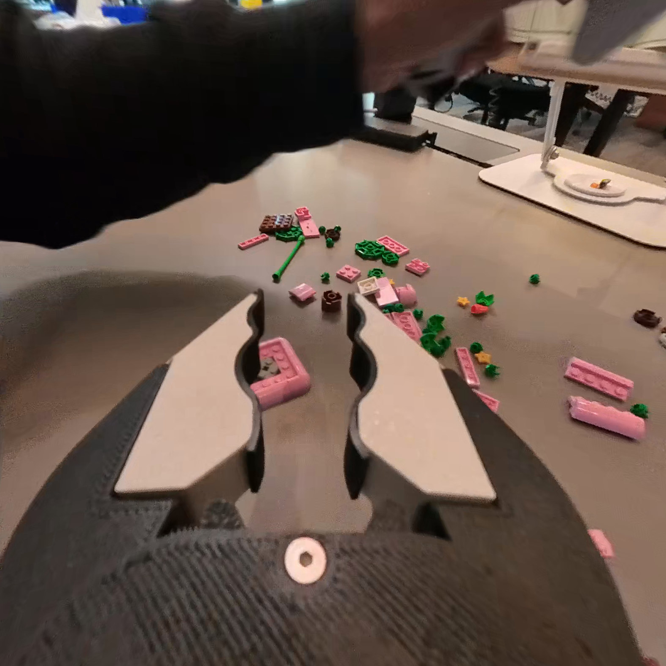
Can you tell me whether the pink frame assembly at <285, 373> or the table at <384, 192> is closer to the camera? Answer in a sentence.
The pink frame assembly is the nearer one.
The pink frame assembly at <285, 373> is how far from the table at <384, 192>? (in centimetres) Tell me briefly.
Straight line: 31.0 centimetres.
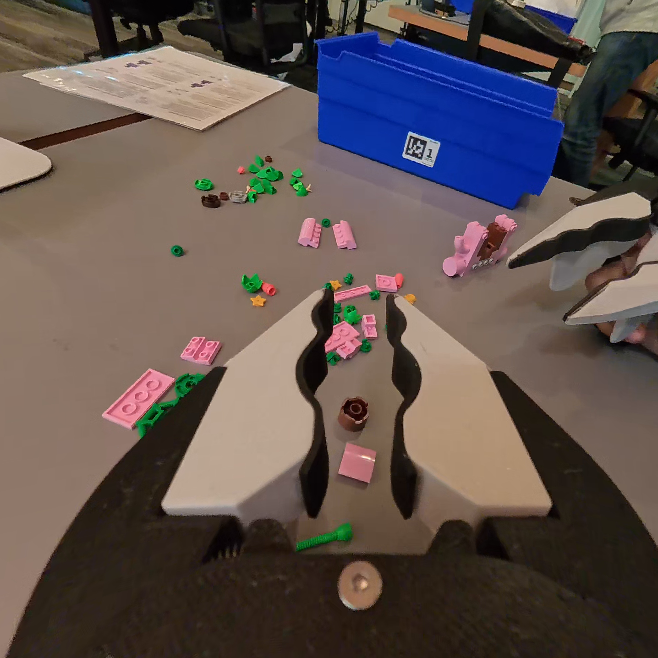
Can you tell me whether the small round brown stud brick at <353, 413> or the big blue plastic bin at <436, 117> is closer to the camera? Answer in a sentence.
The small round brown stud brick is the nearer one.
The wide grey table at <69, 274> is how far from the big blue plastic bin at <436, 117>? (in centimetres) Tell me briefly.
Straight line: 37.7 centimetres.
